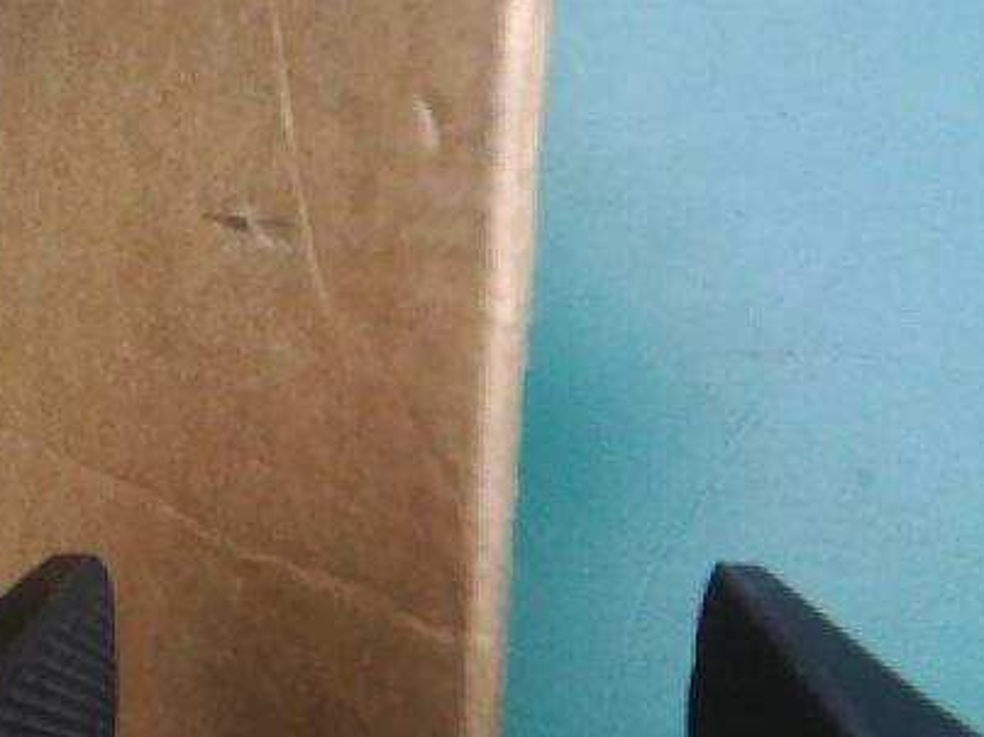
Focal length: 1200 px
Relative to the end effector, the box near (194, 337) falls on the left.
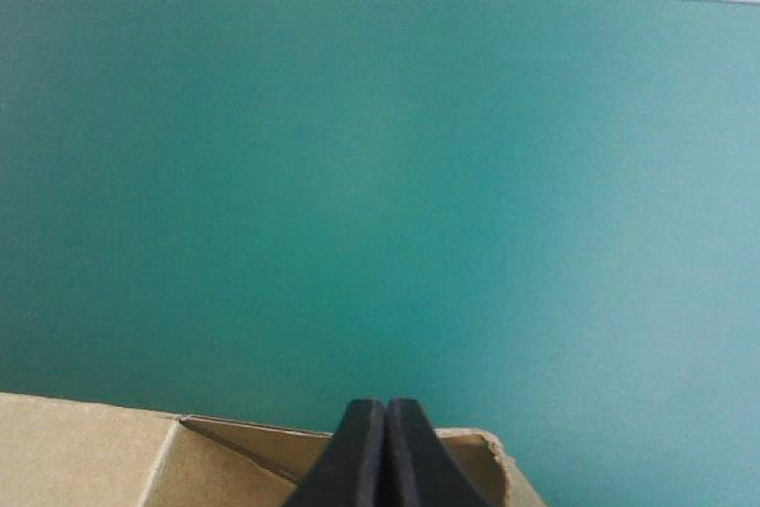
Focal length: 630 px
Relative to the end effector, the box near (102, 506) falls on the left.
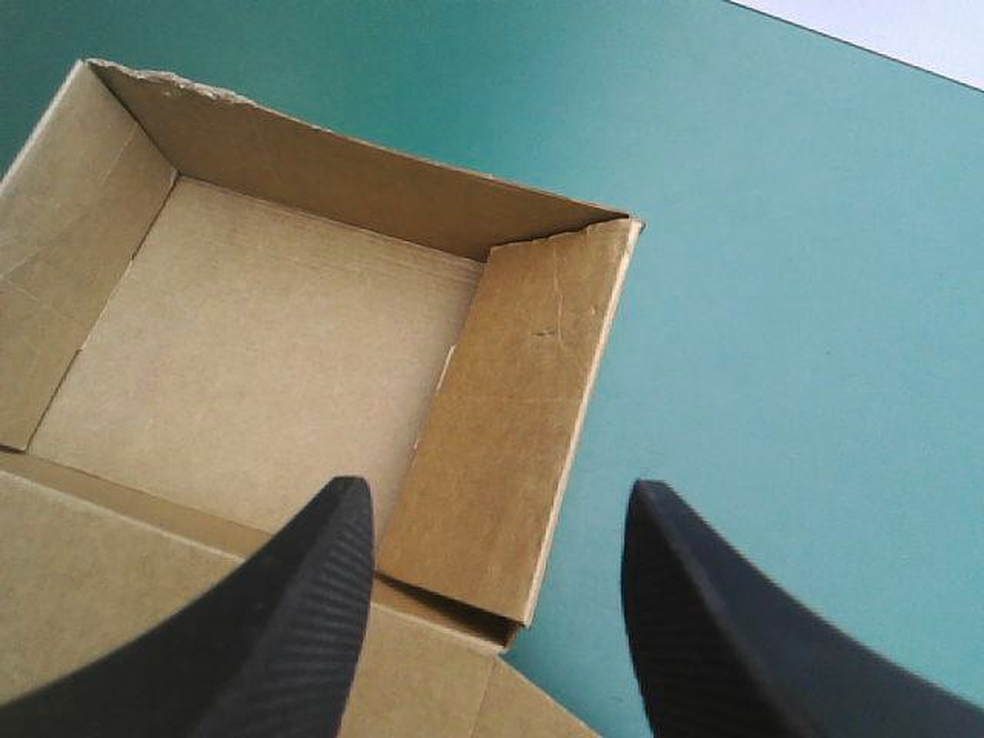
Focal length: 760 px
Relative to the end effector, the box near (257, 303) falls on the left.
